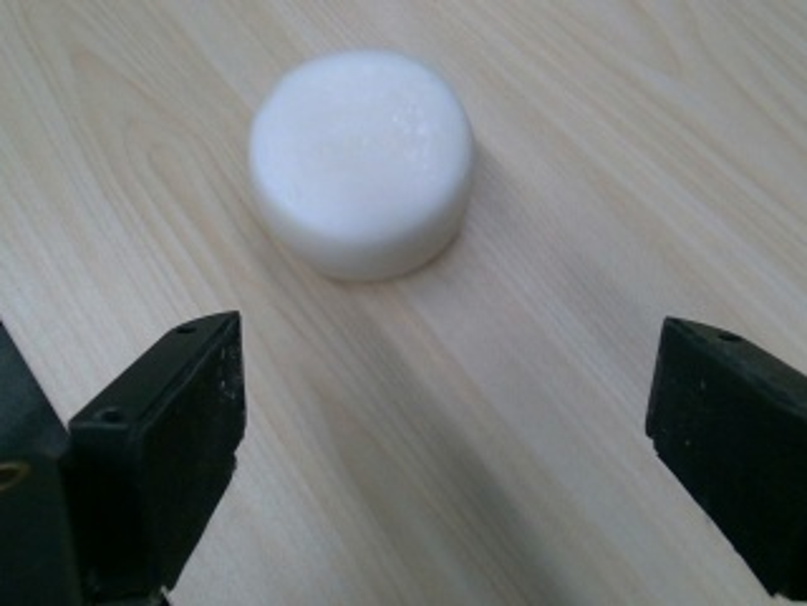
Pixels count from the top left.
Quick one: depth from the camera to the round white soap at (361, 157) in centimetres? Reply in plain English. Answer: The round white soap at (361, 157) is at a depth of 15.0 cm.
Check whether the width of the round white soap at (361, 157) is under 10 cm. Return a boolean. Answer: True
